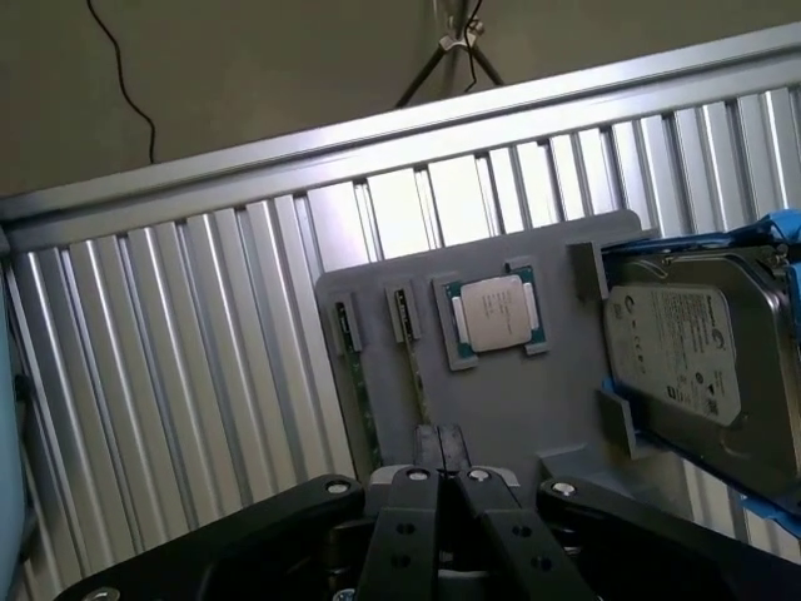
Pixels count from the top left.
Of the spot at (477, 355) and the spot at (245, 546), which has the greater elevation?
the spot at (245, 546)
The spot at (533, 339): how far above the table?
~2.1 cm
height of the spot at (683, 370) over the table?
~9.6 cm
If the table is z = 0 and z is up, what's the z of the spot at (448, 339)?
~2.1 cm
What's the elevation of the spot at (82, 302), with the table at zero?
~0.0 cm
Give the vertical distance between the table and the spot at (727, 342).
~13.0 cm
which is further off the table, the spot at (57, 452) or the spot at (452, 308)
the spot at (452, 308)
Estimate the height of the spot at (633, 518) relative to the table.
~23.0 cm
